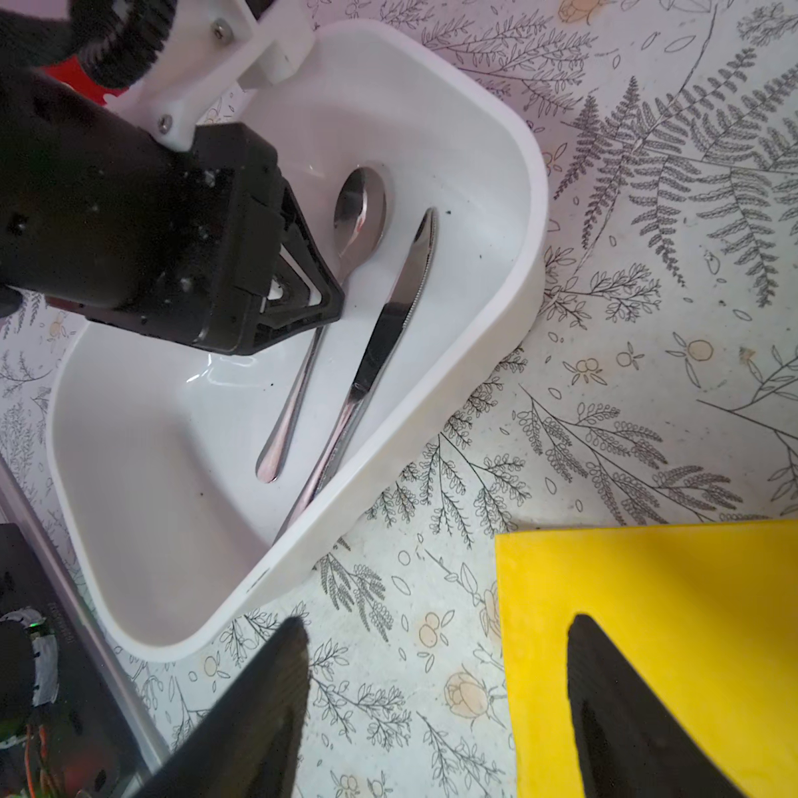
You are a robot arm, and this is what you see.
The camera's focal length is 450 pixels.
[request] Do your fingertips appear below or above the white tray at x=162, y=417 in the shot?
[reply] below
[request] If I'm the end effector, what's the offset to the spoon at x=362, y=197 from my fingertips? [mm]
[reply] 36 mm to the left, 65 mm up, 191 mm forward
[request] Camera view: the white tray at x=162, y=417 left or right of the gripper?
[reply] left
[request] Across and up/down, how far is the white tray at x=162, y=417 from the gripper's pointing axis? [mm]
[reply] 162 mm to the left, 48 mm down
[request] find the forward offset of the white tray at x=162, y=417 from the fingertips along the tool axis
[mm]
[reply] 173 mm
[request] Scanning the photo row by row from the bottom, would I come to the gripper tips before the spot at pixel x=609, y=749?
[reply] no
